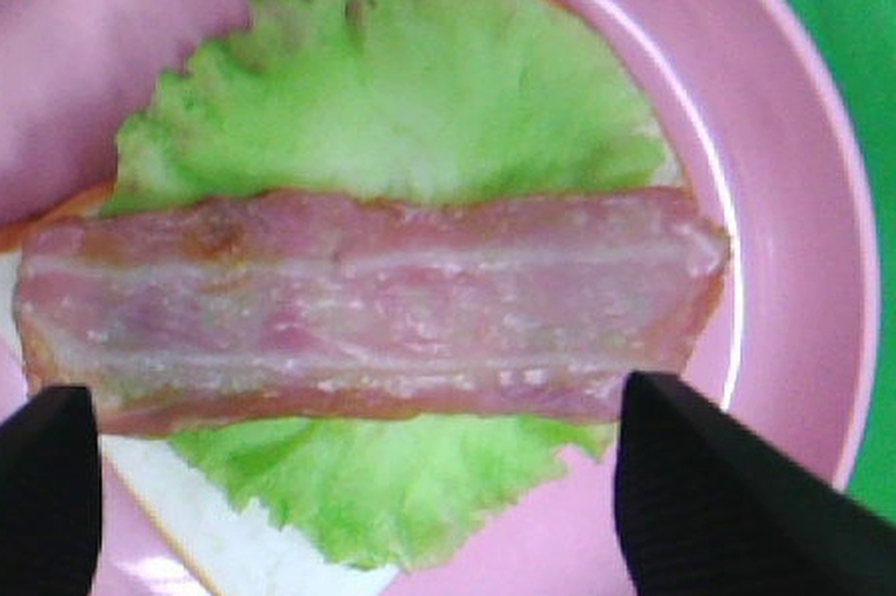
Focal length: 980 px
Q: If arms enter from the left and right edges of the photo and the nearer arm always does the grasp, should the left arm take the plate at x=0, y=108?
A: Yes.
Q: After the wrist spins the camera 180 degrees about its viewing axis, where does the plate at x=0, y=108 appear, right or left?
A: Right.
